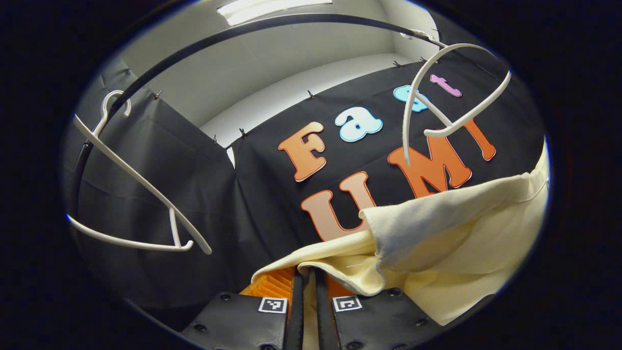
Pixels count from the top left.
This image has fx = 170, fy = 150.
- pixel [241, 94] camera distance: 1430mm
- which nearer pixel [352, 222] or pixel [265, 211]: pixel [352, 222]
- pixel [241, 94] / pixel [196, 103] distance: 515mm
- pixel [196, 103] z-depth: 1219mm
- range pixel [228, 95] to pixel [350, 225]: 1727mm
- pixel [343, 98] → pixel [352, 222] length: 761mm
- measured depth of pixel [343, 98]: 852mm
